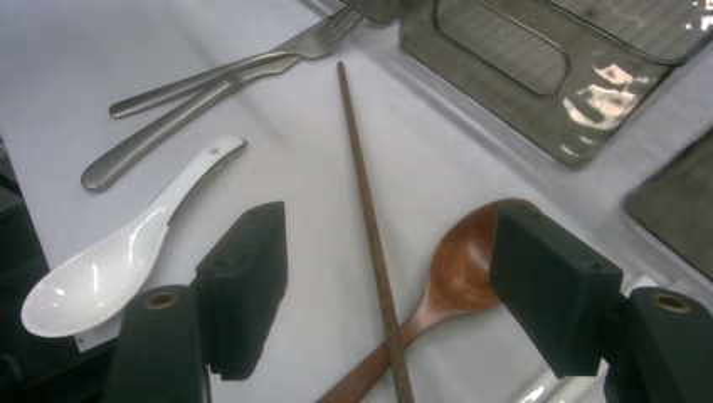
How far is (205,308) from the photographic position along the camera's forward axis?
0.223 feet

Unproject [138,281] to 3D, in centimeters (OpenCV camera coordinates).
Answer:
(-10.4, 3.8, 17.3)

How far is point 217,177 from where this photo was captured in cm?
21.4

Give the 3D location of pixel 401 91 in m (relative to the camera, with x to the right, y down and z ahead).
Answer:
(0.030, -0.073, 0.242)

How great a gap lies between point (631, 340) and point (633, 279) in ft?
0.476

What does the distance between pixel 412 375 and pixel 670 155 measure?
194mm

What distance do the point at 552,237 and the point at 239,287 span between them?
0.219 feet

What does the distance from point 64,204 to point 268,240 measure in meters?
0.195

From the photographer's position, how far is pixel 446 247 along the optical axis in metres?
0.175

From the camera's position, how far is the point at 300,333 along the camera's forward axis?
17.0 centimetres

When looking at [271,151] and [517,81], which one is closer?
[517,81]

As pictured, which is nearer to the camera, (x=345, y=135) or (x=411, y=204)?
(x=411, y=204)

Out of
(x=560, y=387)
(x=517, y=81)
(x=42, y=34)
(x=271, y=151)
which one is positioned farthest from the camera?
(x=42, y=34)

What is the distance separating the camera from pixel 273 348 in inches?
6.60

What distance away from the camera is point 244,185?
0.211m

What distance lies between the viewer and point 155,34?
280mm

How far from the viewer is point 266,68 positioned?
254 millimetres
